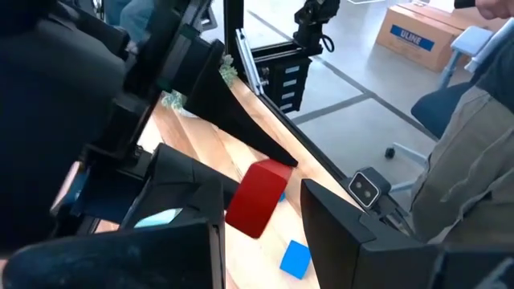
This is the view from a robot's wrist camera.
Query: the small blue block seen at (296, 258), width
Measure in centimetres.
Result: 3.2 centimetres.
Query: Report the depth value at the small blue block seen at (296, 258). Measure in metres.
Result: 0.319 metres.
